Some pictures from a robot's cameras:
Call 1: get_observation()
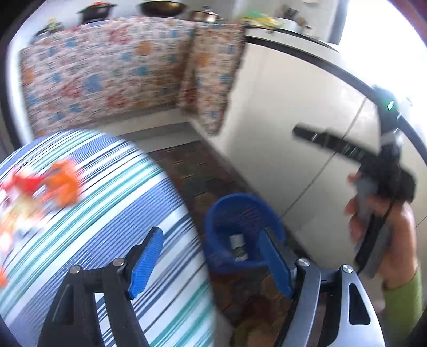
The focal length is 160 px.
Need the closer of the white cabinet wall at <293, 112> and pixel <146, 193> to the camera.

pixel <146, 193>

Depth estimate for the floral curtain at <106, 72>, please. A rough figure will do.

0.53m

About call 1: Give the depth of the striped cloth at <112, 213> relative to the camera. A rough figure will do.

0.19m

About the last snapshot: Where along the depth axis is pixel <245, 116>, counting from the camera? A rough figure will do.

0.69m

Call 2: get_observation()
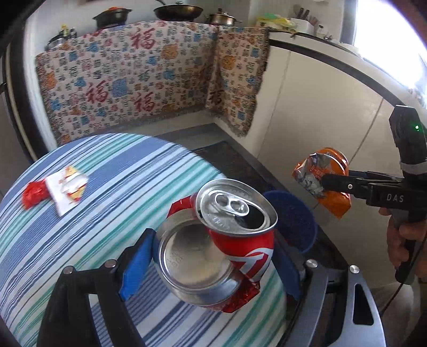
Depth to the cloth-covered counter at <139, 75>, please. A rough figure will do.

0.62m

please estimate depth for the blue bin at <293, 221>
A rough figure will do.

0.58m

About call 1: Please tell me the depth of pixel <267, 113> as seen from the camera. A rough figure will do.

0.59m

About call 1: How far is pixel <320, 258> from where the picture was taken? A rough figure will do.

0.55m

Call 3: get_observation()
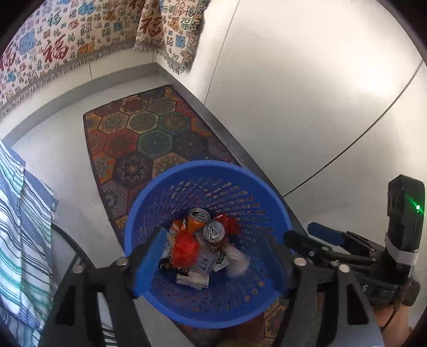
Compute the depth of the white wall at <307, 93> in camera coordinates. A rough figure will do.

0.25m

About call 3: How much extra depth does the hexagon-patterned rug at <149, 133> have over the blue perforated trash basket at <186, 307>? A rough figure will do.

0.37m

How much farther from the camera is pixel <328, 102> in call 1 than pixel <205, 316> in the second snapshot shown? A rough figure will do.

0.24m

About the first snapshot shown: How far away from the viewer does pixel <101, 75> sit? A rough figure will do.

0.53m

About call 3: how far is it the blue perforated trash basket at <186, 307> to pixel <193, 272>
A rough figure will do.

0.16m

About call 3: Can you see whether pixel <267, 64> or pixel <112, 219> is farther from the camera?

pixel <112, 219>

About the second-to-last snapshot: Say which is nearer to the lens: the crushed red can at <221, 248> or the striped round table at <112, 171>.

the crushed red can

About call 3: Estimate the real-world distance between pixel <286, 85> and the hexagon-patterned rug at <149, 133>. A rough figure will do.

0.48m

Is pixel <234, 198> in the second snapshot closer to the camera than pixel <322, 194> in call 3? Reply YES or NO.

YES

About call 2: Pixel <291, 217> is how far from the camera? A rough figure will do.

0.59m

